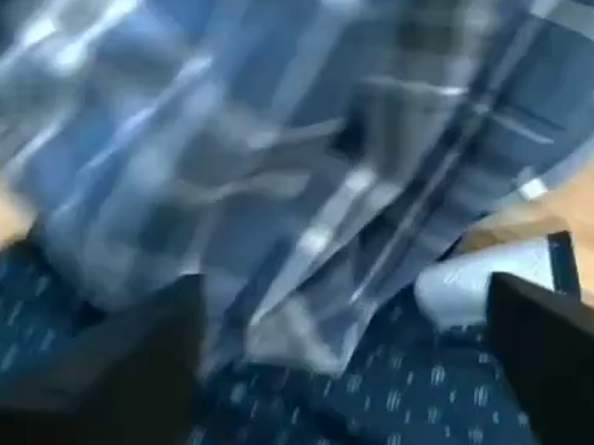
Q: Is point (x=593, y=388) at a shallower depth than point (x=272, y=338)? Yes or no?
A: yes
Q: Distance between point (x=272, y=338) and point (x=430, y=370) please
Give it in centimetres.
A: 5.9cm
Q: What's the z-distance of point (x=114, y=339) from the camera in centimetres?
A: 7.4cm
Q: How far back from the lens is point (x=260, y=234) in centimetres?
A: 18.3cm
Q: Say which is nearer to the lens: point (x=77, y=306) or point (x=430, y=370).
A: point (x=430, y=370)
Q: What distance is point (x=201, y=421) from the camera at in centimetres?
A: 19.0cm
